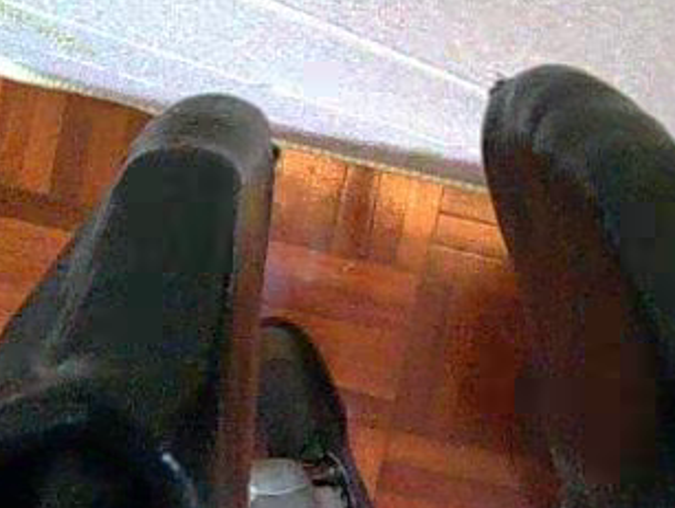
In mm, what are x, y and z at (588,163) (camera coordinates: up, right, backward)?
(9, 24, -84)

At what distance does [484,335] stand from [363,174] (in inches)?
6.40

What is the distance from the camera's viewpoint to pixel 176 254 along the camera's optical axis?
6.8cm

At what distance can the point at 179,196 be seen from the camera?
2.98 inches

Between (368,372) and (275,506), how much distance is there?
13.68 inches

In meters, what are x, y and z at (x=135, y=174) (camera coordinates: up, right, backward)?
(0.007, -0.018, -0.080)

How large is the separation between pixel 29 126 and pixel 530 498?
0.504 meters

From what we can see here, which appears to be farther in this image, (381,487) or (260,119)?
(381,487)

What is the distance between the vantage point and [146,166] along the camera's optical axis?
8.3 cm

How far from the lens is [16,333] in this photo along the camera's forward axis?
0.226 feet

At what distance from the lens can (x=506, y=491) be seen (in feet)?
2.403

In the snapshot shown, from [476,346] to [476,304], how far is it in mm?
34

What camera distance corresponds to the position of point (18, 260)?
0.727m

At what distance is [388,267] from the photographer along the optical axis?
2.361ft

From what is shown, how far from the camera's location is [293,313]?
73.4cm

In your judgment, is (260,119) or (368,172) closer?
(260,119)

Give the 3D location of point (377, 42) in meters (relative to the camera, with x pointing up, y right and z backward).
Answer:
(0.051, 0.010, -0.211)

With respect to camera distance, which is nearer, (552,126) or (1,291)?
(552,126)

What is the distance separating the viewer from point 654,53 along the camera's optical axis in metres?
0.157

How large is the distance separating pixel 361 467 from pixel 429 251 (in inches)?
7.51

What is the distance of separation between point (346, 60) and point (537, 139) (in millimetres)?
151
